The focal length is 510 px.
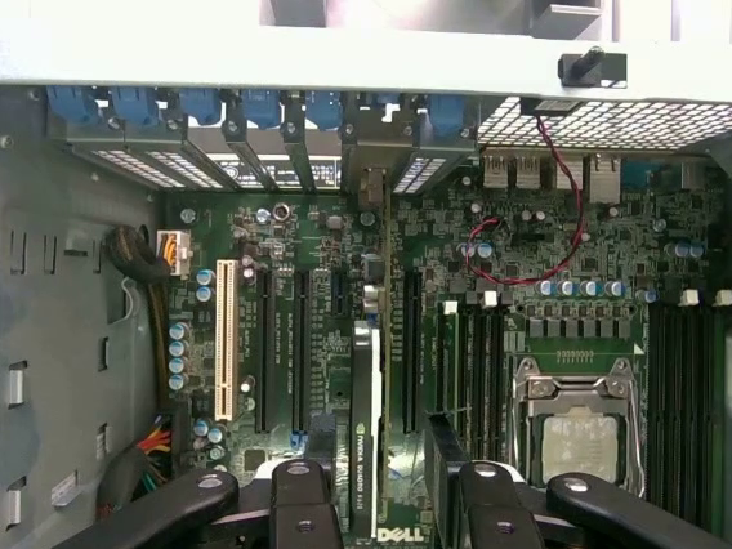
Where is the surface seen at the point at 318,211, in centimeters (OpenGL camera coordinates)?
(-2.7, 3.5, -28.6)

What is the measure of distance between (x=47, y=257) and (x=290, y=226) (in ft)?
0.429

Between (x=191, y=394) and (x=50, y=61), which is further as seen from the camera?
(x=191, y=394)

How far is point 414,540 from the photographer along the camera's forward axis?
0.287 meters

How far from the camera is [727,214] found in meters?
0.295

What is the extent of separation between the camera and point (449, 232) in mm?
290

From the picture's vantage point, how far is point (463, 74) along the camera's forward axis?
13.8 centimetres

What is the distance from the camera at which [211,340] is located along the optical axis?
0.921ft

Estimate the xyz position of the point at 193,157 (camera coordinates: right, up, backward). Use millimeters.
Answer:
(-68, 46, -199)

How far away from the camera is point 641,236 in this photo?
0.296m

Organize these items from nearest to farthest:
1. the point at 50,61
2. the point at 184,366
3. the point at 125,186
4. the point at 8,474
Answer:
the point at 50,61 < the point at 8,474 < the point at 125,186 < the point at 184,366

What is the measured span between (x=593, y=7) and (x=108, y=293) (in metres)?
0.288

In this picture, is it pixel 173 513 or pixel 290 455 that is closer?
pixel 173 513

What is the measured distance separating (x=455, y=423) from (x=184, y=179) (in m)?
0.195

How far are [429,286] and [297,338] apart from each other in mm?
80

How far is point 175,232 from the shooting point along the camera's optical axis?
0.260 meters

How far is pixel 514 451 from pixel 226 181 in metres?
0.216

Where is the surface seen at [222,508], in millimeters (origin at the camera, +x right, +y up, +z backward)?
(-26, -42, -91)

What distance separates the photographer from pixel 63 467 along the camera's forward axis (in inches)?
7.48

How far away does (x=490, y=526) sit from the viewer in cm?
8.5

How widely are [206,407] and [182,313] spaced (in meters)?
0.054

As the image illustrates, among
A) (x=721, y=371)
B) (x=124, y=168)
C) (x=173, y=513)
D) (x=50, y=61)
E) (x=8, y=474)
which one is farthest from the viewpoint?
(x=721, y=371)

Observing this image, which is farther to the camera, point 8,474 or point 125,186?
point 125,186
